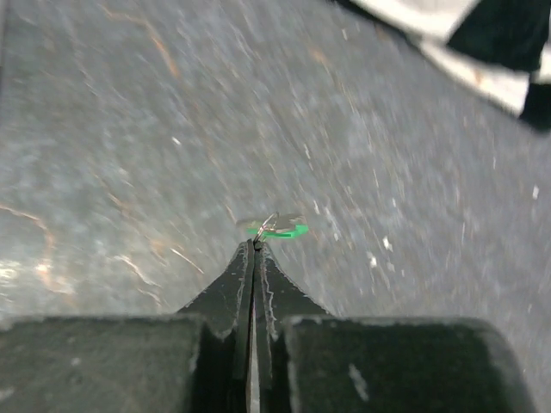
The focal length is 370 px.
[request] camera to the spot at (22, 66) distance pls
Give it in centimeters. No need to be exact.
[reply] Looking through the camera, the spot at (22, 66) is about 35 centimeters away.
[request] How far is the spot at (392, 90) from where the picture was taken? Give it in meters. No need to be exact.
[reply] Seen from the camera, the spot at (392, 90) lies at a depth of 0.44 meters.
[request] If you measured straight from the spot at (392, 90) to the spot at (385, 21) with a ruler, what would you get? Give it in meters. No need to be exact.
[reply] The distance of the spot at (392, 90) from the spot at (385, 21) is about 0.09 meters.
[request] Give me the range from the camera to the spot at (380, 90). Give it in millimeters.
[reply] Measured from the camera, the spot at (380, 90) is 439 millimeters away.
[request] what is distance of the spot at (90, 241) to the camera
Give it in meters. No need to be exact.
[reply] The depth of the spot at (90, 241) is 0.31 meters.
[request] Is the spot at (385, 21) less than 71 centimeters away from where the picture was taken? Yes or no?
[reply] yes
